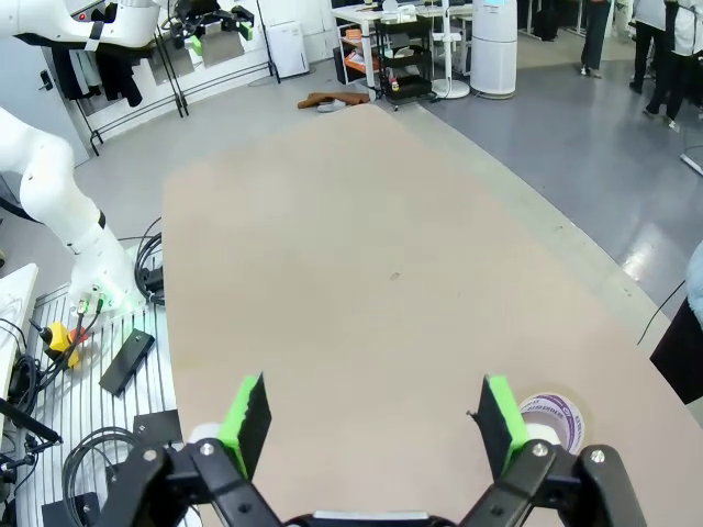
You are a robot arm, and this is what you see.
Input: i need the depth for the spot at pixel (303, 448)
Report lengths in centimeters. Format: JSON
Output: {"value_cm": 42}
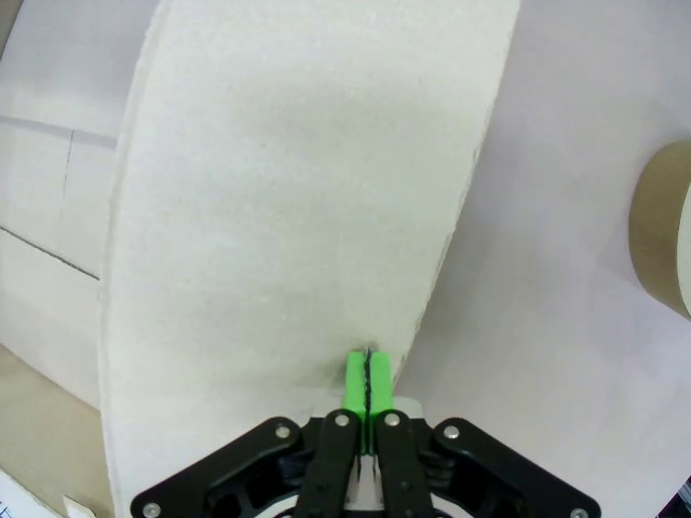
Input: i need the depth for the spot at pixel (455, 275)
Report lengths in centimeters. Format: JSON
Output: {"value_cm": 21}
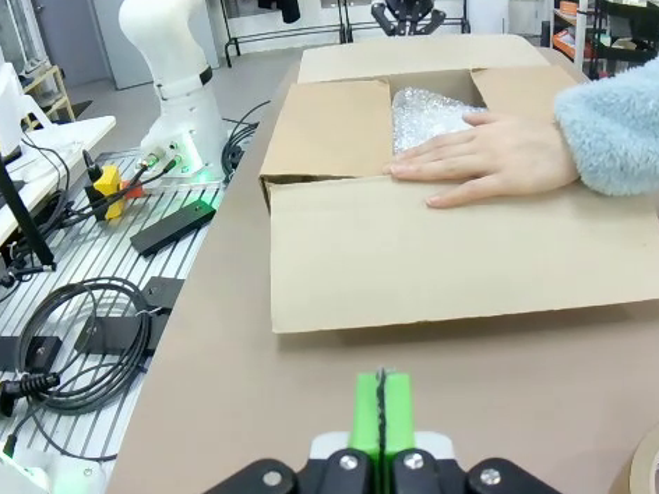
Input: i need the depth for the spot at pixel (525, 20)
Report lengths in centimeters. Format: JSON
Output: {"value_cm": 386}
